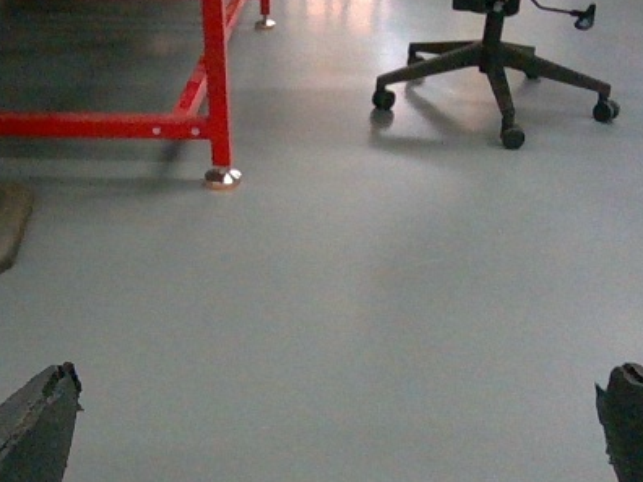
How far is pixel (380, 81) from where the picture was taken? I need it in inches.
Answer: 69.4 inches
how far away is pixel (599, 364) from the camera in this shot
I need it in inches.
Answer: 38.0 inches
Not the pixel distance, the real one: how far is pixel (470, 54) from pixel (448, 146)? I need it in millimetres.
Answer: 335 millimetres
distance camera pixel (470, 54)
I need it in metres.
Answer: 1.773 metres
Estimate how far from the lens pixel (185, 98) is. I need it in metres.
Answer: 1.449 metres
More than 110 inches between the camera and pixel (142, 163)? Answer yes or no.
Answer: no
